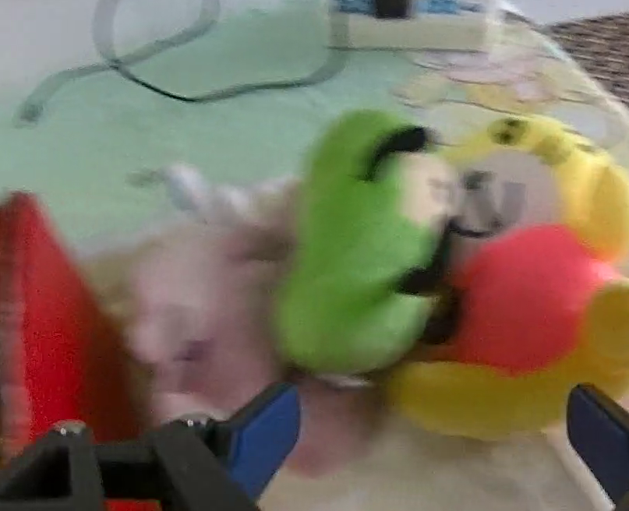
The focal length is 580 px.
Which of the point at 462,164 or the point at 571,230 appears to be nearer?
the point at 571,230

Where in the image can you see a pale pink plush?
(197, 311)

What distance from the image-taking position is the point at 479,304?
0.254 meters

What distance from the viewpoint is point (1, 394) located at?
29.9 centimetres

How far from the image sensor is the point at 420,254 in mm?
226

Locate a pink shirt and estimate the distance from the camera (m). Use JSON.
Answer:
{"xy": [524, 295], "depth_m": 0.240}

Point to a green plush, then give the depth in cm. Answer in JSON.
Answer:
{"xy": [361, 241], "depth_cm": 22.2}

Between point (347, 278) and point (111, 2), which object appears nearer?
point (347, 278)

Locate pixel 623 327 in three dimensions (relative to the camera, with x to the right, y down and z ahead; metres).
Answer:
(0.120, 0.029, 0.204)

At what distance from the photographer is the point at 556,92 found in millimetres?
434

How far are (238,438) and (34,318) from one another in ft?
0.489

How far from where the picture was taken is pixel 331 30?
502 millimetres

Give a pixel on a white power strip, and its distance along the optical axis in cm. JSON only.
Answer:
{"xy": [415, 15], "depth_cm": 47.7}

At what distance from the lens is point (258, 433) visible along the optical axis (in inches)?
4.61

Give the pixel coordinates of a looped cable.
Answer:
(158,46)

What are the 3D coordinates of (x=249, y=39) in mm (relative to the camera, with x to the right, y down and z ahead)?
(-72, -214, 554)

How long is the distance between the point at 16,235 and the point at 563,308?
0.780 feet

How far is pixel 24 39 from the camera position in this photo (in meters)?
0.540

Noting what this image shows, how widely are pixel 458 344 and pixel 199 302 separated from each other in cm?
12.0

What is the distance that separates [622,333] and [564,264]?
4.6cm

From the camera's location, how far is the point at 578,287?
0.231 m

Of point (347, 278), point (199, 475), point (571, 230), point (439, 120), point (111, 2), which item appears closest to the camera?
point (199, 475)
